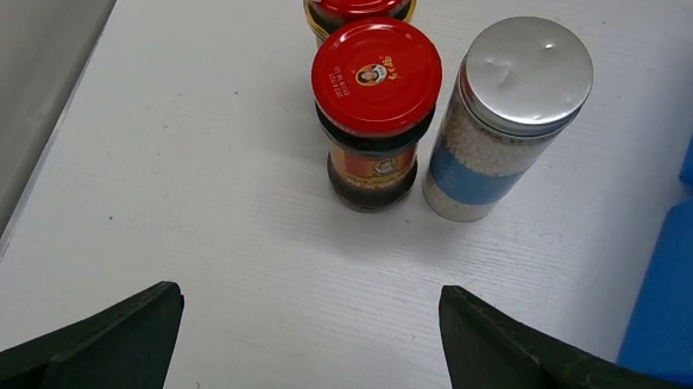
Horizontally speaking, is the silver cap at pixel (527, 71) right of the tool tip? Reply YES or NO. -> YES.
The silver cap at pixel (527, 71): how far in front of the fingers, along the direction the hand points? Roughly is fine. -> 11 centimetres.
